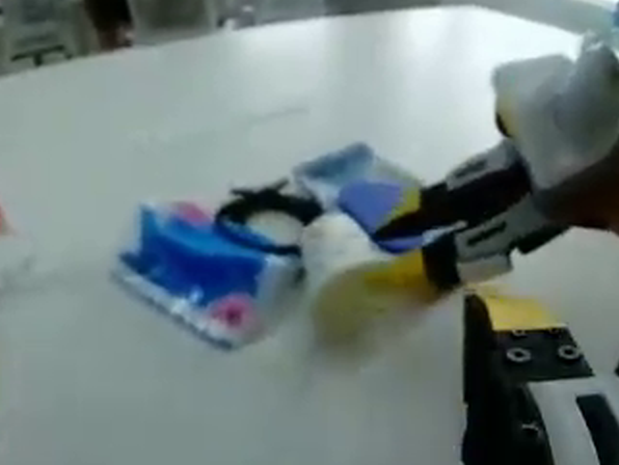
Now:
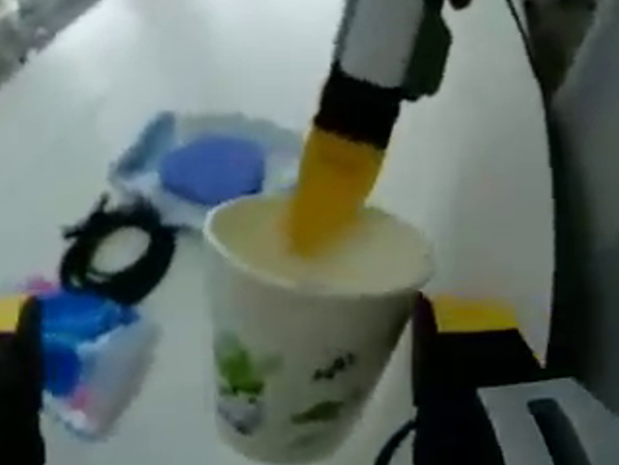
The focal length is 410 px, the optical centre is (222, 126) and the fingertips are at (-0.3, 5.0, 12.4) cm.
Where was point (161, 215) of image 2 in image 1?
[320, 219]
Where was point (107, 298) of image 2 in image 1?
[264, 252]
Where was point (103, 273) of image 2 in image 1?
[257, 236]
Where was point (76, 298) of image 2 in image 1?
[228, 242]
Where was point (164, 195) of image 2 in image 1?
[335, 208]
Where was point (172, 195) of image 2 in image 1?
[341, 212]
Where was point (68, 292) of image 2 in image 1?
[220, 234]
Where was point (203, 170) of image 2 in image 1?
[373, 205]
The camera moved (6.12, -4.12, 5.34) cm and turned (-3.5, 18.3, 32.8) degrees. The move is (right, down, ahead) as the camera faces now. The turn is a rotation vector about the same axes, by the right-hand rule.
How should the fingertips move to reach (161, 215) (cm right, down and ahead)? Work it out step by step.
In image 1: (320, 219)
Lens distortion: too large to triangulate
Depth ≈ 34.4 cm
Right of the camera ≈ -5.3 cm
Down from the camera ≈ 7.6 cm
Offset = (right, down, depth) − fingertips = (-5.3, 7.6, 34.4) − (-0.3, 5.0, 12.4) = (-5.0, 2.6, 22.0) cm
Between the fingers? no
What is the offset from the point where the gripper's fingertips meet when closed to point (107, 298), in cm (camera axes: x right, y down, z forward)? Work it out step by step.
In image 1: (264, 252)
Lens distortion: too large to triangulate
Depth ≈ 28.9 cm
Right of the camera ≈ -8.9 cm
Down from the camera ≈ 13.3 cm
Offset = (right, down, depth) − fingertips = (-8.9, 13.3, 28.9) − (-0.3, 5.0, 12.4) = (-8.6, 8.3, 16.5) cm
Between the fingers? no
